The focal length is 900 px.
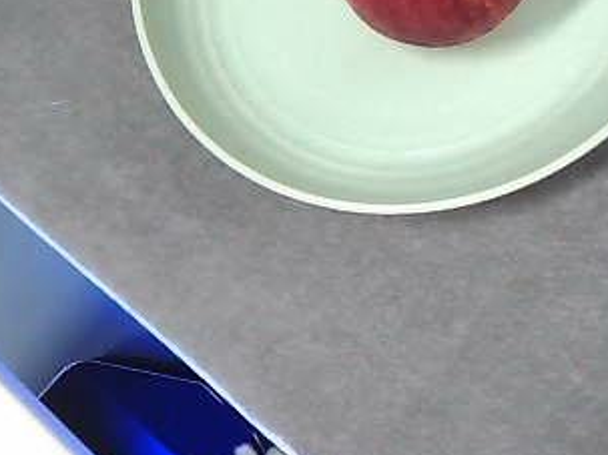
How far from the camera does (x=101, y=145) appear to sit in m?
0.357

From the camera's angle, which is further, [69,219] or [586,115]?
[69,219]

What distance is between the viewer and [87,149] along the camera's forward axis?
0.357m

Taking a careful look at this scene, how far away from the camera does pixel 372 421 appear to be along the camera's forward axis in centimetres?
30.9

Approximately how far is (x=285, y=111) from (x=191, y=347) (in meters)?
0.095

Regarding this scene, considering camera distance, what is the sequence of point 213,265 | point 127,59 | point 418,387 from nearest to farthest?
point 418,387, point 213,265, point 127,59

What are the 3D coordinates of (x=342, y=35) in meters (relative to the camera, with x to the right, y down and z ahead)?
(0.014, -0.072, 0.350)

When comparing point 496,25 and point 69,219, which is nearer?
point 496,25

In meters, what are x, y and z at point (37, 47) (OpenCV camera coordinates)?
(-0.109, -0.074, 0.373)

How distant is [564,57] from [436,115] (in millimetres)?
48

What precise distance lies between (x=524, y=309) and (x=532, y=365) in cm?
1.9

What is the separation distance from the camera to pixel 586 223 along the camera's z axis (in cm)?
31.6

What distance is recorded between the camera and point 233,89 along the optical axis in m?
0.346

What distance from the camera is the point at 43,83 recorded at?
0.368 metres

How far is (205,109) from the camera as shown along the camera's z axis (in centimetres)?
33.8

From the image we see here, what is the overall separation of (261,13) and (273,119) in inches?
1.81

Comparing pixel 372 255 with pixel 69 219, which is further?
pixel 69 219

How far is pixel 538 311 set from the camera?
310mm

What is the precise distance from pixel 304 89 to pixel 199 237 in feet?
0.224

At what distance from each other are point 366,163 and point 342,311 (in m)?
0.055

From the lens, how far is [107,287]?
33.9cm

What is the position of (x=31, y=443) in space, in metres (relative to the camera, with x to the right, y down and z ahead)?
(-0.101, 0.080, 0.324)

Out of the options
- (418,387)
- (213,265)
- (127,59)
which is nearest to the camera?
(418,387)
